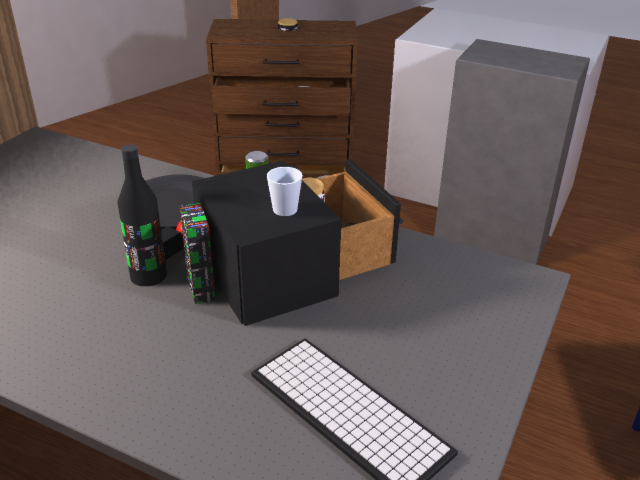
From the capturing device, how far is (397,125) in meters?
3.206

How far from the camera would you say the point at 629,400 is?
2369 mm

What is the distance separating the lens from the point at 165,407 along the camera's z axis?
122.9 centimetres

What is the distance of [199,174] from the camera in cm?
188.5

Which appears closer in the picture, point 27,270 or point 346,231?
point 346,231

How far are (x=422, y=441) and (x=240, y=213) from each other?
1.773 ft

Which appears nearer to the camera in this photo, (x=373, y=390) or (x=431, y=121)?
(x=373, y=390)

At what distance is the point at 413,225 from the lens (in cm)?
320.6

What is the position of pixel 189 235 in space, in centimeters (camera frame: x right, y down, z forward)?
(-24.5, -0.8, 135.9)

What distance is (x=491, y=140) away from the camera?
107.67 inches

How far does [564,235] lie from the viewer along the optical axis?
3.157 metres

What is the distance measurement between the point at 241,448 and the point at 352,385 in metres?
0.220

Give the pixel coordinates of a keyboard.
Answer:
(354, 415)

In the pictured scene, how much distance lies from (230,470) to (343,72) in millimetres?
2236

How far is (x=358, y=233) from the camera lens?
145.4cm

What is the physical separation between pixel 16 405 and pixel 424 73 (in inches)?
88.41

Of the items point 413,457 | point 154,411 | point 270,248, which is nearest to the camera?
point 413,457

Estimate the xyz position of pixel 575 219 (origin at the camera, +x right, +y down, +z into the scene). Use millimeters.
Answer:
(1152, -92, 3264)

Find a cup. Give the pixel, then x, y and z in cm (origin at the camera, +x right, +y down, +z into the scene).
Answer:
(284, 189), at (-6.6, -9.3, 133.8)
